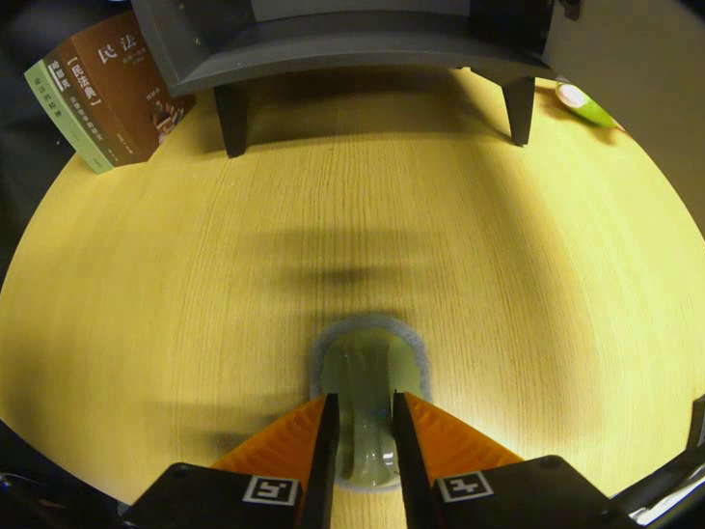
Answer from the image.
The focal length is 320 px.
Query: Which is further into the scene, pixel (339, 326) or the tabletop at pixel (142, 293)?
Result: tabletop at pixel (142, 293)
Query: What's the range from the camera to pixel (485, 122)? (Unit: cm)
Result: 31.3
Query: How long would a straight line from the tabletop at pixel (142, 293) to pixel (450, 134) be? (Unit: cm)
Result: 35.2
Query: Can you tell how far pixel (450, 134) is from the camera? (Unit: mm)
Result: 302
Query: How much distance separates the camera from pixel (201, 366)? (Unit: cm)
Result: 19.5
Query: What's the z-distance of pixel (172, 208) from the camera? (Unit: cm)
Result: 28.3
